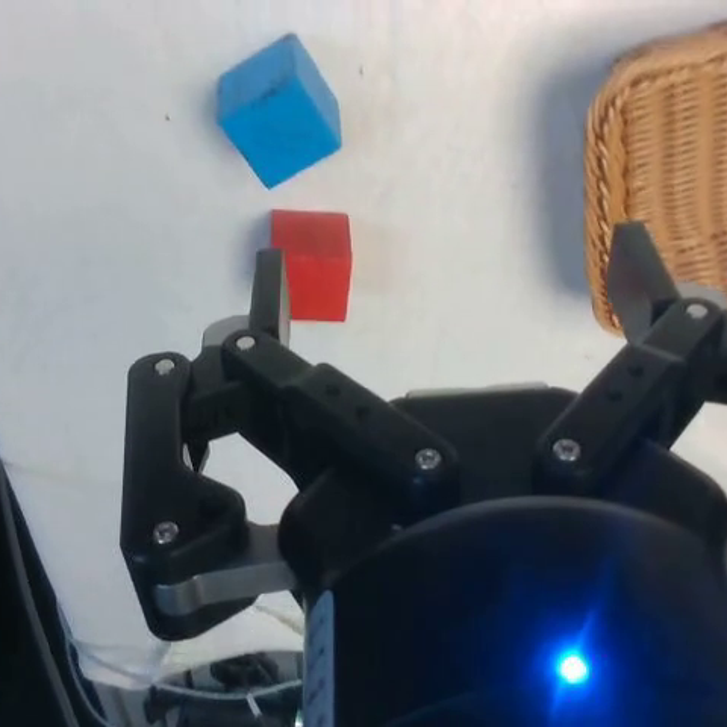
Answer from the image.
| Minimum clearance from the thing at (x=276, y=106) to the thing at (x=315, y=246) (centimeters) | 4.8cm |
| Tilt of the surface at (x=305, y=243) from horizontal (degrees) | 88° |
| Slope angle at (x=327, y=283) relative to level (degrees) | 1° |
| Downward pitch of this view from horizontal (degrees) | 47° |
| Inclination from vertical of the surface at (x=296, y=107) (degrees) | 89° |
